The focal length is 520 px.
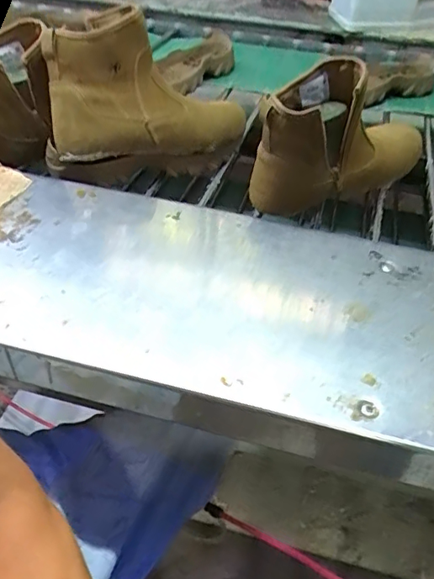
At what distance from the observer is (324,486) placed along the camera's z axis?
107.6 centimetres

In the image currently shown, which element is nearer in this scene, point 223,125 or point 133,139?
point 133,139

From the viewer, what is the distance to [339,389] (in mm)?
391

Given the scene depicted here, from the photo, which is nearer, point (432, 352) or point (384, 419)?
point (384, 419)

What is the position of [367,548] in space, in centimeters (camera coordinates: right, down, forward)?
(29.8, 51.4, 101.6)

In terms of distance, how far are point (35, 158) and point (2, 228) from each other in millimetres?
200

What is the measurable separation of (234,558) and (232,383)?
72.3 cm

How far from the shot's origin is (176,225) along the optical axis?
0.537m

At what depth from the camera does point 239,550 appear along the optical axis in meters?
0.975

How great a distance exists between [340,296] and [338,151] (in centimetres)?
22.0

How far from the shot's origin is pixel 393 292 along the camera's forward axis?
1.554 ft

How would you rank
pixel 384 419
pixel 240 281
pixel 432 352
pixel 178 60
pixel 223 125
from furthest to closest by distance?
pixel 178 60, pixel 223 125, pixel 240 281, pixel 432 352, pixel 384 419

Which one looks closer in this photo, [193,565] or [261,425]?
[261,425]

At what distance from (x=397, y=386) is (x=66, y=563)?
26.0cm

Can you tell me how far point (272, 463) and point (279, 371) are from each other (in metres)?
0.772

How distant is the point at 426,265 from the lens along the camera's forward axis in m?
0.493

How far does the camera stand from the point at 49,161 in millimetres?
625

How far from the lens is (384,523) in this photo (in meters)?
1.054

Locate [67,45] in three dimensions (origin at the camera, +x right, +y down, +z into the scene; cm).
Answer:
(-16.3, -26.6, 57.6)

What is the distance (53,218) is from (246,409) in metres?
0.299

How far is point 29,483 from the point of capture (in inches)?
12.06

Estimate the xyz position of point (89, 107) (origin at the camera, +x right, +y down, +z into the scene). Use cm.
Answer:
(-14.1, -20.3, 58.4)

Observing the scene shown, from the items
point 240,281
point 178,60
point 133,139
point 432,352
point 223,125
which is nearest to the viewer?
point 432,352
